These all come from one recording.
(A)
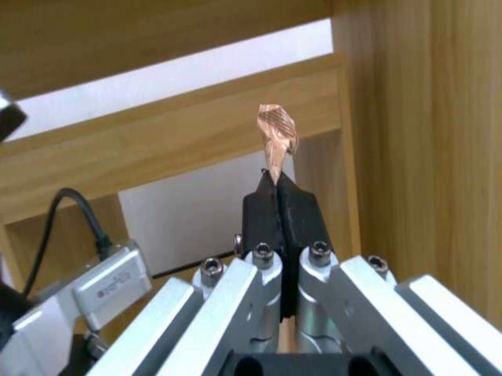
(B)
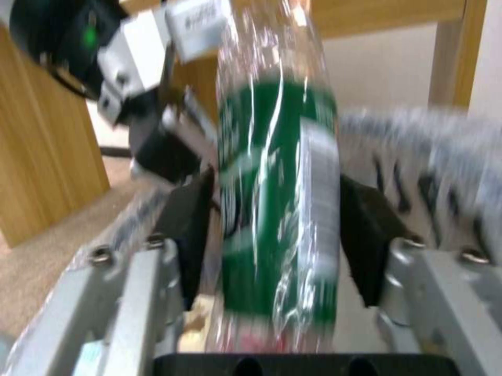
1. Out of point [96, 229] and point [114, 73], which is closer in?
point [114, 73]
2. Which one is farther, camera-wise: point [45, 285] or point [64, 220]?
point [64, 220]
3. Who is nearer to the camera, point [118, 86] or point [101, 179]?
point [118, 86]
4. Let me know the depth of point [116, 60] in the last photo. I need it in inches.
5.9 inches
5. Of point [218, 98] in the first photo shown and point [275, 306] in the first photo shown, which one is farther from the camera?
point [218, 98] in the first photo shown
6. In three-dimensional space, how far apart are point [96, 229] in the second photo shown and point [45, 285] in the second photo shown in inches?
8.0 inches
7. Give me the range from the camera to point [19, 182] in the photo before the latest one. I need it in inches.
14.9 inches
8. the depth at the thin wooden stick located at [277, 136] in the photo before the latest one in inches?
5.5 inches
